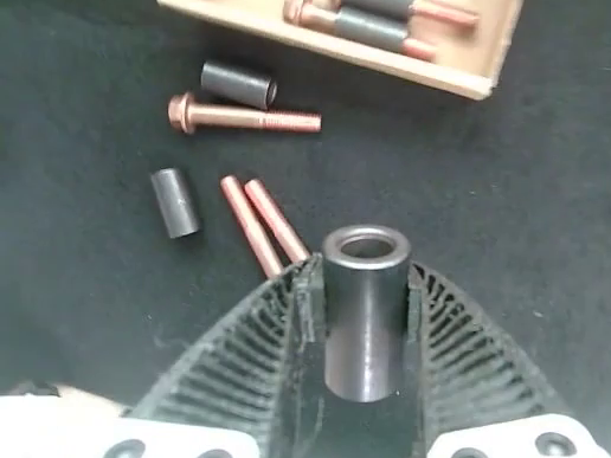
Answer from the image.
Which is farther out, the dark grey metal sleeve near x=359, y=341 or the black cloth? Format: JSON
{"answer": "black cloth"}
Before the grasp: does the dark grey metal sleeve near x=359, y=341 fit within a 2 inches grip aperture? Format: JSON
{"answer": true}
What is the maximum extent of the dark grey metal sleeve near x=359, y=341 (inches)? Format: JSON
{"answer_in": 1.6}
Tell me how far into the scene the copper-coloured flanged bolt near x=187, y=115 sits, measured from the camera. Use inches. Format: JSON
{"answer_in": 11.1}
